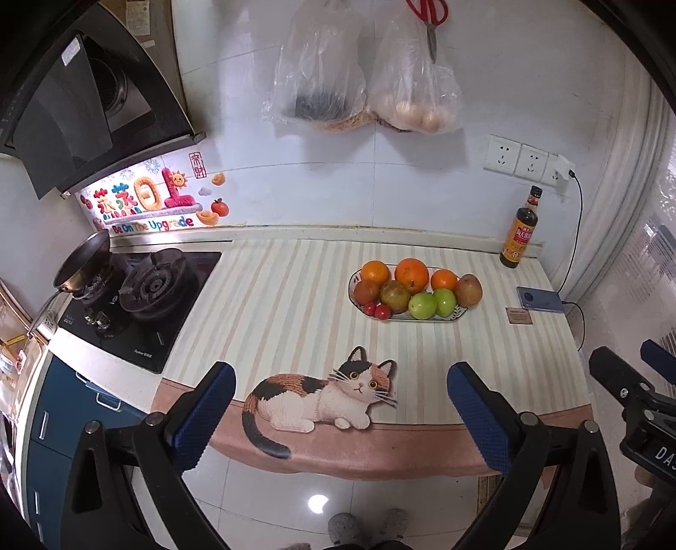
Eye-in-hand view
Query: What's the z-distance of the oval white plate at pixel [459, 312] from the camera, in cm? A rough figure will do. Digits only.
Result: 52
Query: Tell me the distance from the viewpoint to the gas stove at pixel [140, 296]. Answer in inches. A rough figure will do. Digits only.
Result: 23
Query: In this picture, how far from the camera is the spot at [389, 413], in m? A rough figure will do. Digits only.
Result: 0.41
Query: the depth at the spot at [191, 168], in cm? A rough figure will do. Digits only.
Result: 58
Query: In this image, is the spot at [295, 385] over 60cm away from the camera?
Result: No.
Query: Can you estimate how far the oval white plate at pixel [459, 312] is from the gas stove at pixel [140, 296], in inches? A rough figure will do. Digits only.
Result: 33
